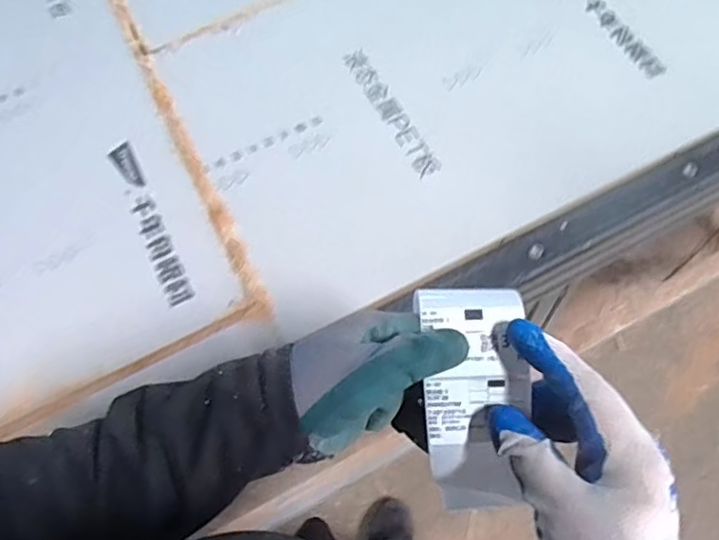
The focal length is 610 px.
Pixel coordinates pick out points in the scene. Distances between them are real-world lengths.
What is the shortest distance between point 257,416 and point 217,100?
0.440 metres

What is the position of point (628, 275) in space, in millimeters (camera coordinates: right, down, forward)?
(692, 15, 1535)

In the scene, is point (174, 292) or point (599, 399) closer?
point (599, 399)

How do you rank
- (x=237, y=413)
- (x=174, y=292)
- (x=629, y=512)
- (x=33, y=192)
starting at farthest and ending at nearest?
(x=33, y=192) → (x=174, y=292) → (x=237, y=413) → (x=629, y=512)

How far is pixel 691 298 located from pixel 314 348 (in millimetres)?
1470

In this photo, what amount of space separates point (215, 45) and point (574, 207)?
0.442 metres

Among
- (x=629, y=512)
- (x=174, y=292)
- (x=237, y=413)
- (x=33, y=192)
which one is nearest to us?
(x=629, y=512)

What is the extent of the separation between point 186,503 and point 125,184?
0.394 metres

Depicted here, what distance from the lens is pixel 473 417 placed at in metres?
0.353

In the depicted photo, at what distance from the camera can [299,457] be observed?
1.136 ft

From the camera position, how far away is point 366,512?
1.350 m

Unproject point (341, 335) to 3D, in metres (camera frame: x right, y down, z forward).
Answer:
(-0.010, 0.038, 0.349)

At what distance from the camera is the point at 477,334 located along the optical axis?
1.146 ft

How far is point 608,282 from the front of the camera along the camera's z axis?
4.957 feet

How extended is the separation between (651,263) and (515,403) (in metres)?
1.363

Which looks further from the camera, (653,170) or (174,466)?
(653,170)

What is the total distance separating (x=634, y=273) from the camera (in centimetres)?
153.7

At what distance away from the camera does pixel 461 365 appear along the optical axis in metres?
0.350

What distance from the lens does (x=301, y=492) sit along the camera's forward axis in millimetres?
1084

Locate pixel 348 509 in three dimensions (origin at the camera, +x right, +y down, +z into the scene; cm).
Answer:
(-2.3, 53.3, 134.9)

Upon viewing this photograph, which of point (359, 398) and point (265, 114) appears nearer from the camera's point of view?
point (359, 398)

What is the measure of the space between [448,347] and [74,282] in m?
0.425

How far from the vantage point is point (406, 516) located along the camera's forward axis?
51.50 inches
